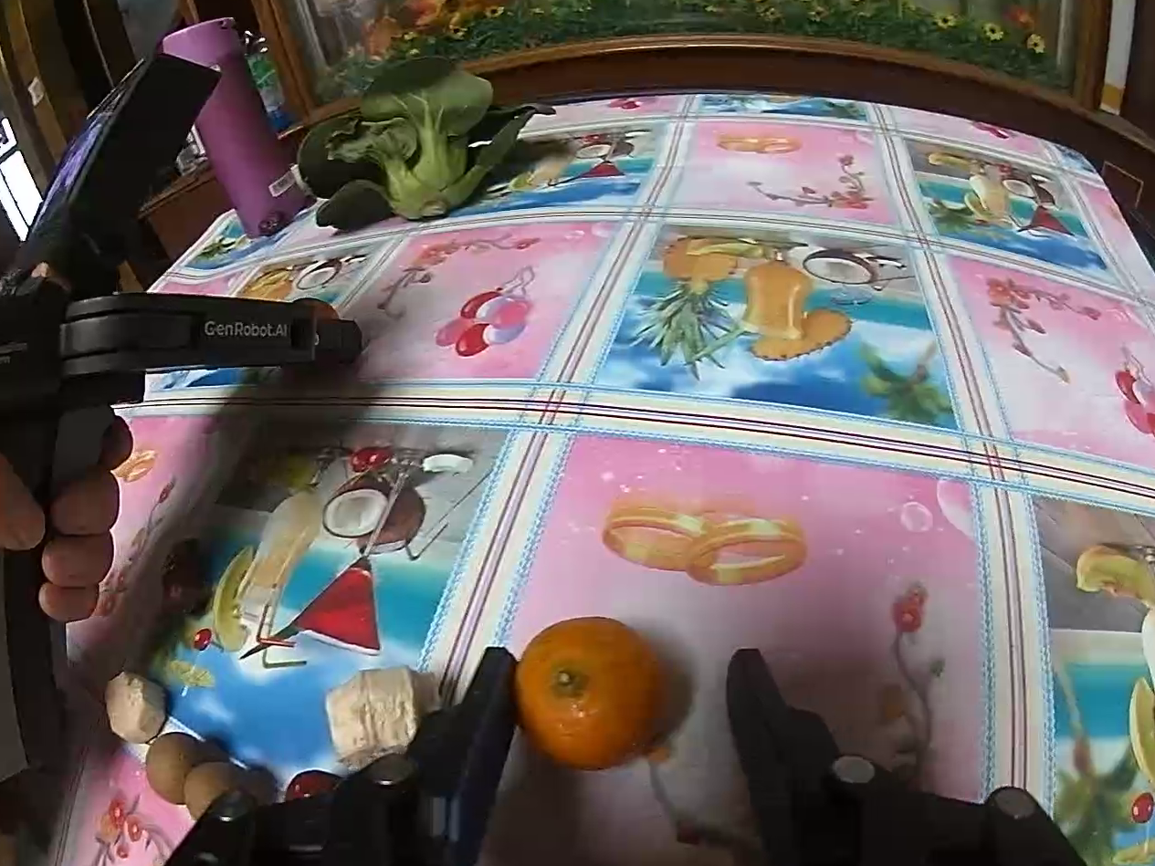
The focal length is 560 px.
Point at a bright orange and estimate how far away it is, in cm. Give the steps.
Location: (591, 684)
Edges: (516, 693), (663, 693)
Size in the image = 663 - 516 = 147 px
Actual size ≈ 2.8 cm
Depth = focal length × actual size / size in the image = 560 × 2.8 / 147 = 10.7 cm
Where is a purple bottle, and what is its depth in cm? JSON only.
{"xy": [251, 161], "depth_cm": 31.4}
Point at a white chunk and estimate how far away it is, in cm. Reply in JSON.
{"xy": [372, 709], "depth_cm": 10.6}
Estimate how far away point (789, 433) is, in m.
0.163
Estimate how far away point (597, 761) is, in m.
0.103
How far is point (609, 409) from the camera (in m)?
0.177
